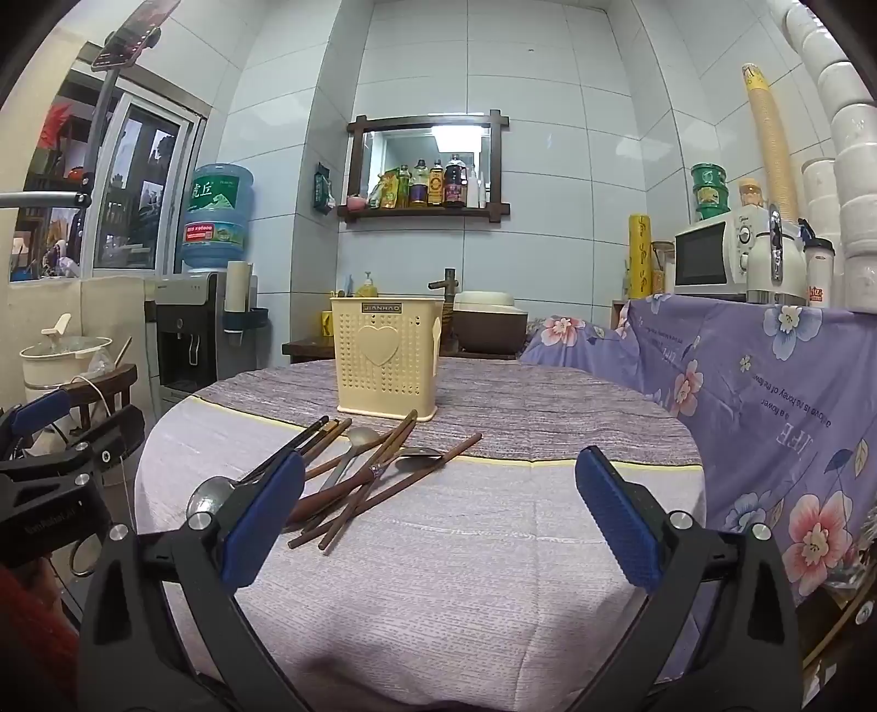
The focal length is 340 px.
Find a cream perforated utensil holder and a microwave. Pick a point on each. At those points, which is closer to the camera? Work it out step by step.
Cream perforated utensil holder: at (385, 337), depth ≈ 41.2 cm
Microwave: at (711, 248), depth ≈ 73.6 cm
Compare the depths: 41.2 < 73.6
Closer: cream perforated utensil holder
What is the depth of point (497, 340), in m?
0.994
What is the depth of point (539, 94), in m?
1.257
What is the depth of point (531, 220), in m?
1.374
